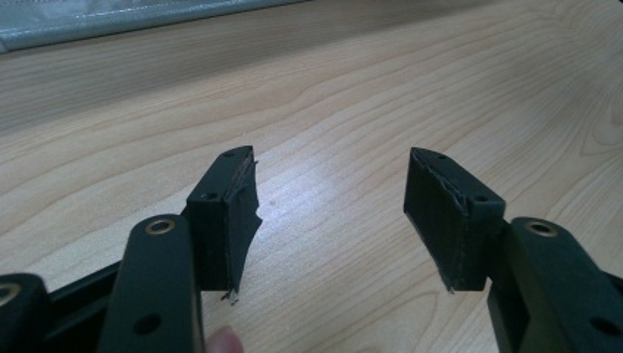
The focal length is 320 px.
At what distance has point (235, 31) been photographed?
193 millimetres

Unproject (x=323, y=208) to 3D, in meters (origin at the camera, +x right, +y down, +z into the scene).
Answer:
(0.007, 0.015, 0.151)

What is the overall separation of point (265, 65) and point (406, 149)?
0.096 meters

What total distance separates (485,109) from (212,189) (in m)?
0.214

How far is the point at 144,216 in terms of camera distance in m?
0.126

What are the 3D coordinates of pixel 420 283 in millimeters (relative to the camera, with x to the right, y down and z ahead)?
(51, 49, 145)

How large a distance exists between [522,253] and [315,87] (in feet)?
0.484

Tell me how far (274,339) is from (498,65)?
0.885 feet

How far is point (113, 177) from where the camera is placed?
13.0 cm

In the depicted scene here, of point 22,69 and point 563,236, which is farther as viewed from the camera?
point 22,69

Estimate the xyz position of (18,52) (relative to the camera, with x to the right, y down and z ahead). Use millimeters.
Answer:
(-134, -57, 146)

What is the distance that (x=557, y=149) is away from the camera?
226 millimetres

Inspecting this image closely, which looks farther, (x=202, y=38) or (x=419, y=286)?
(x=202, y=38)

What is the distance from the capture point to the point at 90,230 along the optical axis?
0.119 meters

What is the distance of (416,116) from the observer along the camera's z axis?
7.92 inches

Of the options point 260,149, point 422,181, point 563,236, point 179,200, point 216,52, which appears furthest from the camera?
point 216,52

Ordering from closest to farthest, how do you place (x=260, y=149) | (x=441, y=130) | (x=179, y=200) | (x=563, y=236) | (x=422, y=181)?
(x=563, y=236) < (x=422, y=181) < (x=179, y=200) < (x=260, y=149) < (x=441, y=130)

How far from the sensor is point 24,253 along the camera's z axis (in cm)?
10.9

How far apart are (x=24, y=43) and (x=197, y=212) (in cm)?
14.4

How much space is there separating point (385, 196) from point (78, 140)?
143mm

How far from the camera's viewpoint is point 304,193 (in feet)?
0.498

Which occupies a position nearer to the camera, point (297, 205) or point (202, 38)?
point (297, 205)

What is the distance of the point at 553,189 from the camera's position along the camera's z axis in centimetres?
20.4
